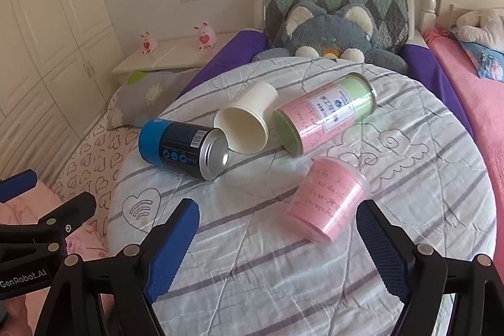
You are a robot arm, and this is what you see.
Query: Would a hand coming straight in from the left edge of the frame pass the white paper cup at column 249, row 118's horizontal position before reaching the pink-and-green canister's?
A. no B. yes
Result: B
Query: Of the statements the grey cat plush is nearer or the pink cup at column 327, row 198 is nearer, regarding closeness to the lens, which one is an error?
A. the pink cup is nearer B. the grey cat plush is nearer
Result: B
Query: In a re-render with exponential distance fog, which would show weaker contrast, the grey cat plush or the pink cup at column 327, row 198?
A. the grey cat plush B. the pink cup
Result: A
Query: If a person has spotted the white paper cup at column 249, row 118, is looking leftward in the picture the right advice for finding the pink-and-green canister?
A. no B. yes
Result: A
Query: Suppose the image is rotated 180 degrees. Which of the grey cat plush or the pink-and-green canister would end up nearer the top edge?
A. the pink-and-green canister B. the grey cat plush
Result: A
